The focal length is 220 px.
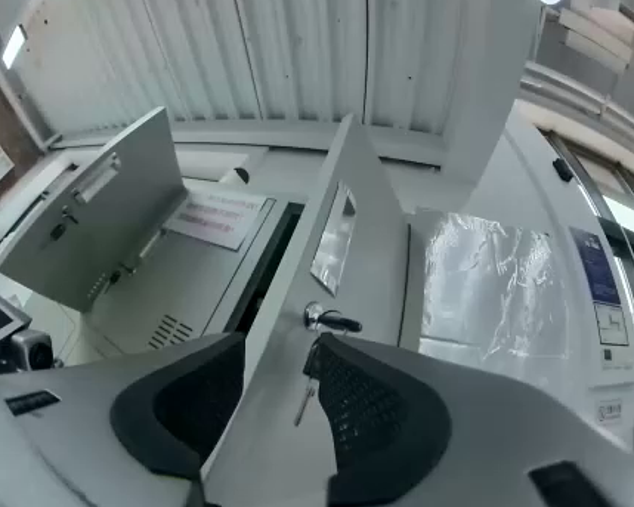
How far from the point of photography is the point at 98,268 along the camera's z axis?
12.93 inches

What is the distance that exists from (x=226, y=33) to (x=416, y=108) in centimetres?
123.6

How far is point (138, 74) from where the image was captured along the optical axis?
113.3 cm

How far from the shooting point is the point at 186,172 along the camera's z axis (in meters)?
1.554

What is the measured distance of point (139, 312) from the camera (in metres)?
0.335

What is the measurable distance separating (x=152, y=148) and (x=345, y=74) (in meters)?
1.176

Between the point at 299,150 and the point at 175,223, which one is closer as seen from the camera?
the point at 175,223

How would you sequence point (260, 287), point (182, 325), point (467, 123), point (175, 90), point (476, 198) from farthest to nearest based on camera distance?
point (175, 90), point (476, 198), point (467, 123), point (260, 287), point (182, 325)

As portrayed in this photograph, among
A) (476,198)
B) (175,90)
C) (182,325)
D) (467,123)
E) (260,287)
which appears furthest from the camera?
(175,90)

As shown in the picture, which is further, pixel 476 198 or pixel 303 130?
pixel 303 130

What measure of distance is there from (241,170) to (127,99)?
83.55 inches

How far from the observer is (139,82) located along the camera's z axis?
119.5cm

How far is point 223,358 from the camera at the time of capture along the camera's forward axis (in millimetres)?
89

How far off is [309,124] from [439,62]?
0.845 meters

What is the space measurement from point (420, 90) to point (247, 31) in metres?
1.058

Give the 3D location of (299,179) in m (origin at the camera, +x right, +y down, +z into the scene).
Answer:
(-0.094, -0.414, 1.205)

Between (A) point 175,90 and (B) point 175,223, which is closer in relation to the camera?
(B) point 175,223

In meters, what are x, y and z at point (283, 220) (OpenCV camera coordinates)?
(-0.071, -0.068, 0.461)

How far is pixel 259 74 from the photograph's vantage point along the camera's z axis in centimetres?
111.2

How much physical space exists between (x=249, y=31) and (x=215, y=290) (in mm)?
1443

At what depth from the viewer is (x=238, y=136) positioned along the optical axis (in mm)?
1341

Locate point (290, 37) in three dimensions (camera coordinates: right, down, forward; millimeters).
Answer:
(-105, -1194, 900)

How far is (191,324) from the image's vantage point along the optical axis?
1.092 feet
